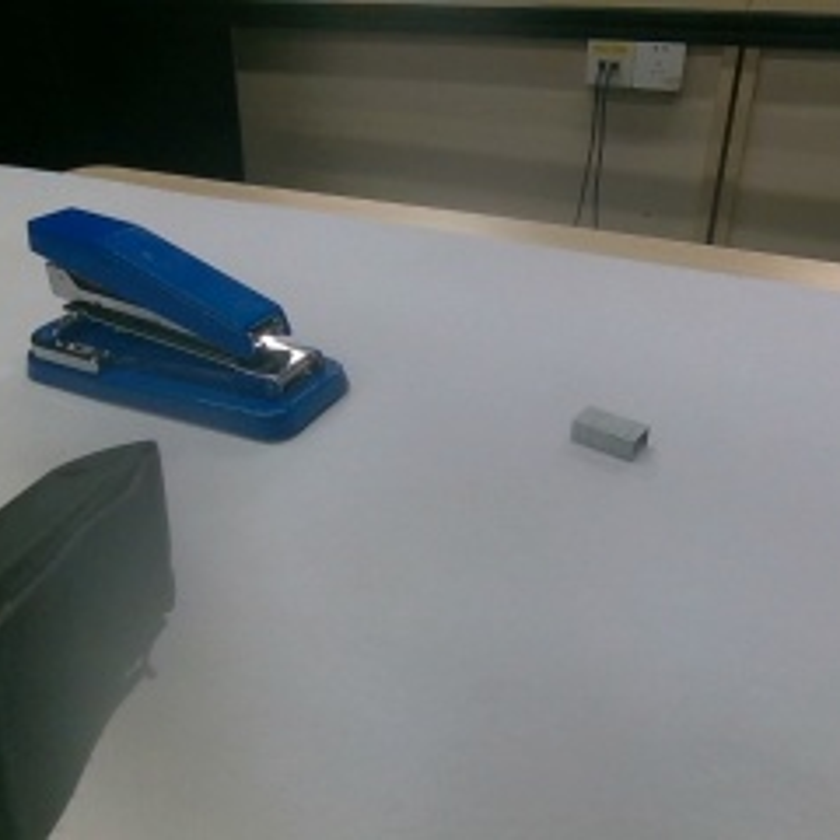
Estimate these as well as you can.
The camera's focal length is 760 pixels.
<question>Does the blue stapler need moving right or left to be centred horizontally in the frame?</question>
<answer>right</answer>
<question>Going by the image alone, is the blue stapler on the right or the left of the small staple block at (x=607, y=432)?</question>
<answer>left</answer>
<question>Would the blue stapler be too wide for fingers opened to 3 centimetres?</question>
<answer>yep</answer>
